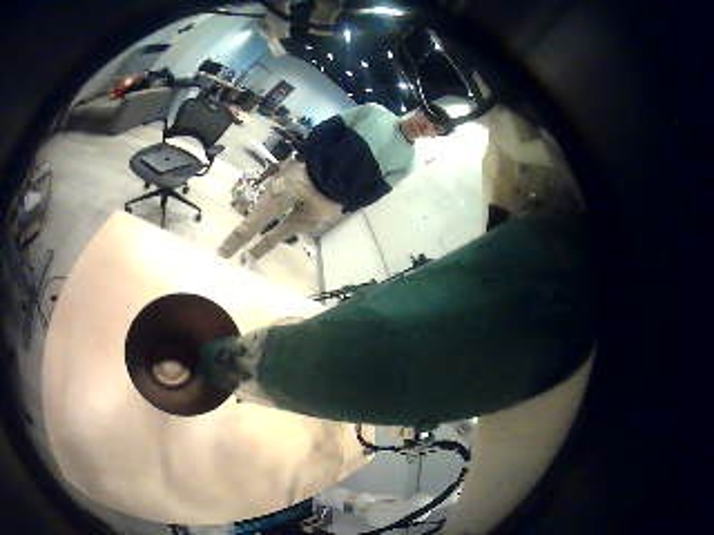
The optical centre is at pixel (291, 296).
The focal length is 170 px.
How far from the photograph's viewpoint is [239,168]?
225.2 centimetres

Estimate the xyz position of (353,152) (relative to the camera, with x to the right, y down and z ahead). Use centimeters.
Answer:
(28.0, -66.2, 58.6)

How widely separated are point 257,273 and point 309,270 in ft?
2.657

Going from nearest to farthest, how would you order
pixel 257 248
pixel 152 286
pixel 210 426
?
pixel 210 426, pixel 152 286, pixel 257 248

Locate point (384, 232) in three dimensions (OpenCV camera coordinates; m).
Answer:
(0.936, -0.649, 1.505)

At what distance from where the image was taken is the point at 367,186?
0.710 m

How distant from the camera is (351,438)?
509 mm

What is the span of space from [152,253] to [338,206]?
887 mm

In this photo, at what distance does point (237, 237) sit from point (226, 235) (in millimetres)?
580

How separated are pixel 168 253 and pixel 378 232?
1.813m

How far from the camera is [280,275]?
5.588 ft

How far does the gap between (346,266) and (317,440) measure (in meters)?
1.674

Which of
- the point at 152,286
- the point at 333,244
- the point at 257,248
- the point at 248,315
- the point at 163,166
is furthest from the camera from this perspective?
the point at 333,244

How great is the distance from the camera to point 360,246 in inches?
68.68

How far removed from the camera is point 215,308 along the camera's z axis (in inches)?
6.48

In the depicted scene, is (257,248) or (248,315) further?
(257,248)

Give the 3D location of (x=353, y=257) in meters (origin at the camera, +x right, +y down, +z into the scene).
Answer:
(0.677, -0.436, 1.765)

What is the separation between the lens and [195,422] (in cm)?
25.6

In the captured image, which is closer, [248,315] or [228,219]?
[248,315]

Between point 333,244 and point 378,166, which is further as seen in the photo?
point 333,244

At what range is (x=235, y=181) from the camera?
6.661 feet

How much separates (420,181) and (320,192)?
1.479 metres

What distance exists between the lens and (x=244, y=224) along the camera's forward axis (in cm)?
102.7
